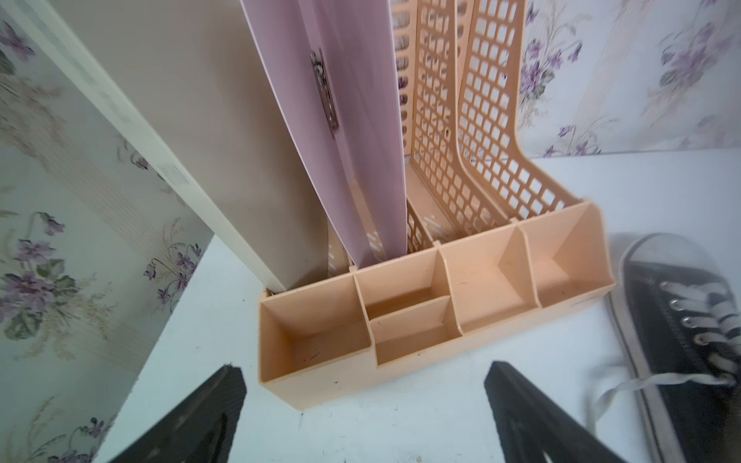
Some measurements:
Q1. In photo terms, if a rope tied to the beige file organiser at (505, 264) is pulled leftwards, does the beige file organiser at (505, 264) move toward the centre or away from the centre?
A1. toward the centre

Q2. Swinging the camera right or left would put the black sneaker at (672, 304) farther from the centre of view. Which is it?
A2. left

